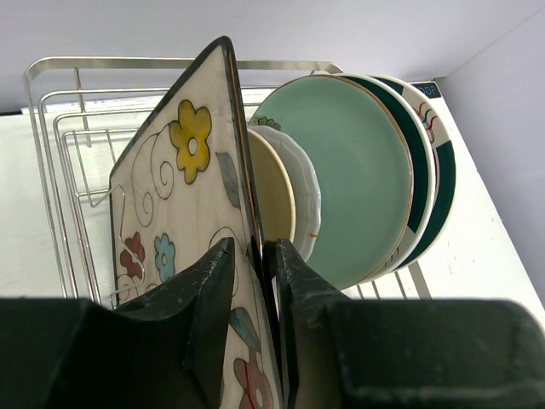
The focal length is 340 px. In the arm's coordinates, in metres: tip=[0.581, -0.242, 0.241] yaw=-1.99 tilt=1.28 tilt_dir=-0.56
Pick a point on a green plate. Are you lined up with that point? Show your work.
Green plate: pixel (352, 141)
Where the gripper would land if it went straight down: (254, 245)
Offset right in the image ≈ 0.113 m
Offset up in the image ≈ 0.116 m
Image right, in the arm's axes = (cos(yaw), sin(yaw)) = (cos(-1.99), sin(-1.99)) = (-0.407, -0.913)
Image up, in the arm's axes = (-sin(yaw), cos(yaw)) = (0.913, -0.407)
Move = offset right × image right + offset up × image up = 0.113 × (-0.407, -0.913) + 0.116 × (0.913, -0.407) = (0.060, -0.150) m
New position = tip + move = (0.581, -0.242) + (0.060, -0.150) = (0.641, -0.392) m
Length of the move = √(0.060² + (-0.150)²) = 0.162 m
Lined up (within 0.02 m)? 0.162 ≥ 0.02, so no
